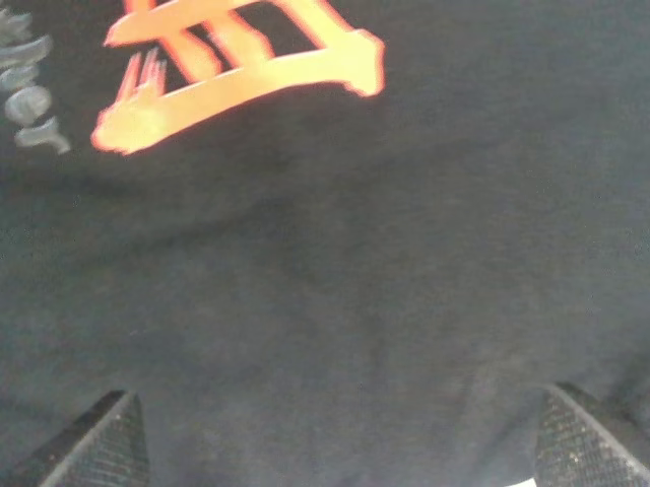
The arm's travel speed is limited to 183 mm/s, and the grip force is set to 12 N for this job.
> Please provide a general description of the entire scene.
A dark, slightly wrinkled fabric fills most of the view. Part of a bold orange brush-style design appears at the top, with smaller grey markings at the upper left. Two dark, textured gripper fingers are visible at the lower corners.
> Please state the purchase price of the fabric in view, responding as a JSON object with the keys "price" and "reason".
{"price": null, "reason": "The price cannot be determined from the photo."}
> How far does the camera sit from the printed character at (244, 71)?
15.0 cm
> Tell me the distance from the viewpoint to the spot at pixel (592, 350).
16.5 cm
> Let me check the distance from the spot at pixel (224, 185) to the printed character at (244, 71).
2.8 cm
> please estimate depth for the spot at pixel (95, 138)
15.0 cm
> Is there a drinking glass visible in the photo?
No, there is no drinking glass visible in the photo.
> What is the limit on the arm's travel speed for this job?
183 mm/s
